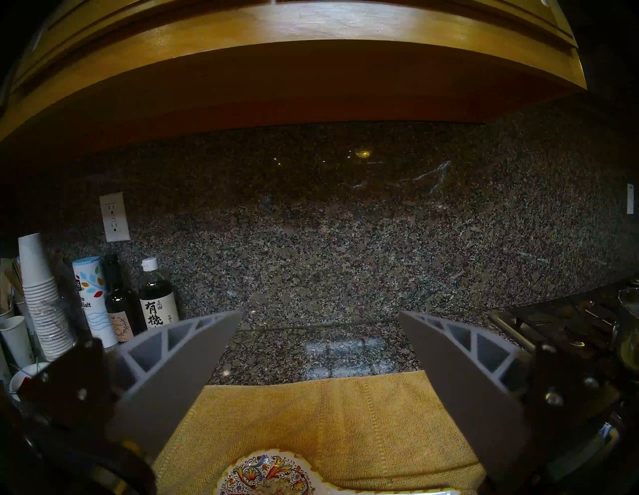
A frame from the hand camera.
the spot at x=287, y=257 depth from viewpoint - 53.6 centimetres
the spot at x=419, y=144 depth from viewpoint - 49.7 centimetres
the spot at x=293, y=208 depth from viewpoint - 51.4 centimetres
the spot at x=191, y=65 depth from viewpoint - 22.4 centimetres
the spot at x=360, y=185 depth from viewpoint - 51.0 centimetres
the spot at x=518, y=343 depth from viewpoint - 42.9 centimetres
